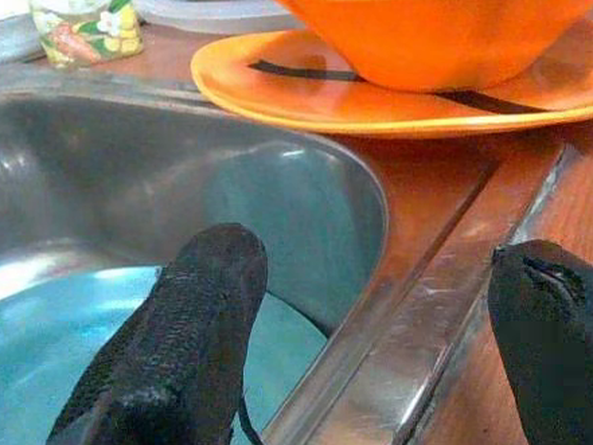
Prompt: Estimate the camera's range to point (6, 403). I need it in centimetres.
Response: 29.5 cm

Prompt: What's the 3D distance point (530, 424) to point (457, 363) in centimetres?
Response: 5.5 cm

Prompt: How far does the camera sit from point (492, 215) in centimetres?
Response: 18.2 cm

Prompt: Please tell me the depth of point (159, 127) as seen from the camera. I need it in centimetres.
Response: 33.9 cm

